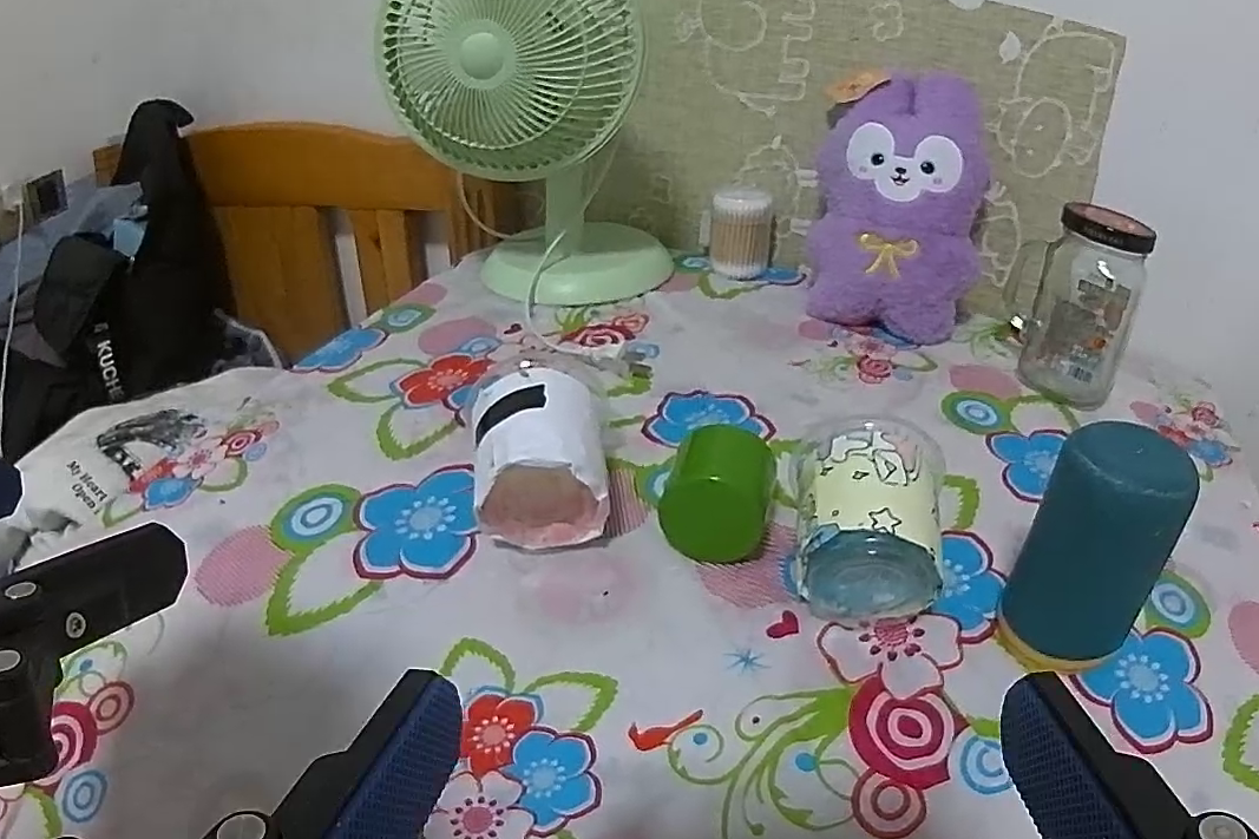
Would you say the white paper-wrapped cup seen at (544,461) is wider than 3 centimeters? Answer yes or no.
Yes
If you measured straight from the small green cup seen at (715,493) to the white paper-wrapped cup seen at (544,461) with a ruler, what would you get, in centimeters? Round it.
8 centimeters
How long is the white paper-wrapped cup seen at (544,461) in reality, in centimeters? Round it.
9 centimeters
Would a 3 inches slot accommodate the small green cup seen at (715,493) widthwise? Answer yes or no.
Yes
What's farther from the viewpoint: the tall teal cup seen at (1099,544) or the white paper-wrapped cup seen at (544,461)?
The white paper-wrapped cup
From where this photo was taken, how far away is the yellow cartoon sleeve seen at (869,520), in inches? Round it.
11 inches
